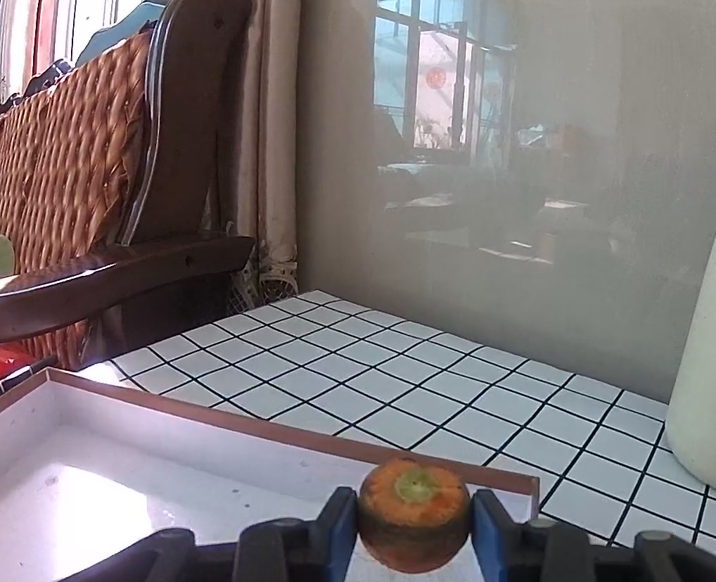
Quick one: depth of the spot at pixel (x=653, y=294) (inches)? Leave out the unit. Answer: 16.3
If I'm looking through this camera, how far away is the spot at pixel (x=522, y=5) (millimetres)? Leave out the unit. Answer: 445
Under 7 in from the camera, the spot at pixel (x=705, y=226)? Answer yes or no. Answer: No
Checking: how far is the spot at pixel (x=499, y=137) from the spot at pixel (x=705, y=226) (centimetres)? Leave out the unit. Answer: 21.4
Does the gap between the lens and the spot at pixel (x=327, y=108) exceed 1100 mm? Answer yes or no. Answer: No
